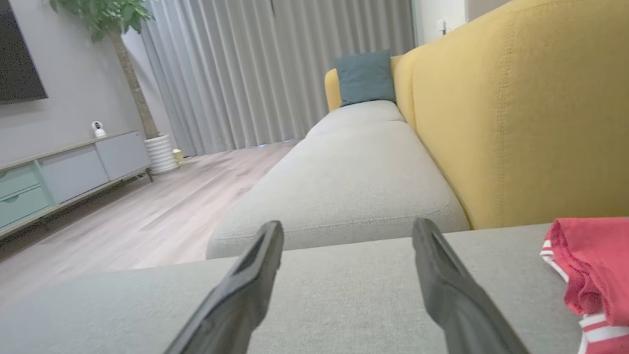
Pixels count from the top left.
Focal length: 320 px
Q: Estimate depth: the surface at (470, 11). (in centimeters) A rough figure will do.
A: 155cm
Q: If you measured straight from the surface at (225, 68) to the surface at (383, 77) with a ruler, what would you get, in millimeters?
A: 1962mm
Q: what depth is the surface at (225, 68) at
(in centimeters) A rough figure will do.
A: 381cm
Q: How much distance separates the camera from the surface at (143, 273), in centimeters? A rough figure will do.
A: 53cm
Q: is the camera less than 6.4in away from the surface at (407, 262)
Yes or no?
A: no
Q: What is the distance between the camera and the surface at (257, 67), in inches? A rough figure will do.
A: 148in
